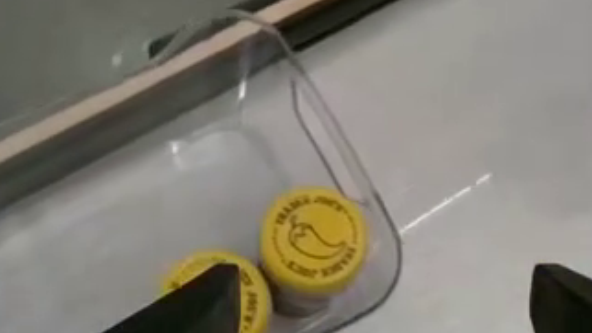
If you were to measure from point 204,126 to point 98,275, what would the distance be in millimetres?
115

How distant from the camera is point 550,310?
0.095 meters

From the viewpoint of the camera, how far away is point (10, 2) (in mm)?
1375

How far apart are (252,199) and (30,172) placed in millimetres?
138

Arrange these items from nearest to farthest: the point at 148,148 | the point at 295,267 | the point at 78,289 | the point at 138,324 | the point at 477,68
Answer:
the point at 138,324, the point at 295,267, the point at 78,289, the point at 148,148, the point at 477,68

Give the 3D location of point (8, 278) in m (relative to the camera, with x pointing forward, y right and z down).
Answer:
(0.363, -0.171, 0.067)

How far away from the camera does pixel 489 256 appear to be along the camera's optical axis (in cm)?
38.5

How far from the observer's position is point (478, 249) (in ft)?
1.269

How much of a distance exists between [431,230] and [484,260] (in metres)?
0.040

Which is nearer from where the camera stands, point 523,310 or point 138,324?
point 138,324

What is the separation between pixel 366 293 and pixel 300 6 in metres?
0.203

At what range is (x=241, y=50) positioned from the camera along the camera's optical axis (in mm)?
409

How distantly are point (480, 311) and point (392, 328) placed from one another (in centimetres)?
5.9

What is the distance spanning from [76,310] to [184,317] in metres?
0.305

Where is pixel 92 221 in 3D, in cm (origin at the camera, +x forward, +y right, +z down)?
(37.6, -12.5, 3.4)

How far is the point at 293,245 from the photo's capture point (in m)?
0.261

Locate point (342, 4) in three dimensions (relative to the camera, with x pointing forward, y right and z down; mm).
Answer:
(429, 34, -116)

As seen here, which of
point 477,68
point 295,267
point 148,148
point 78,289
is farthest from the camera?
point 477,68

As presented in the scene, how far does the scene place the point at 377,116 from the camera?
0.414 meters

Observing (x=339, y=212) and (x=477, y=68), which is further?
(x=477, y=68)

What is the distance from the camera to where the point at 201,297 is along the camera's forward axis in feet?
0.297

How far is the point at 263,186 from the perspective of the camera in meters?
0.391
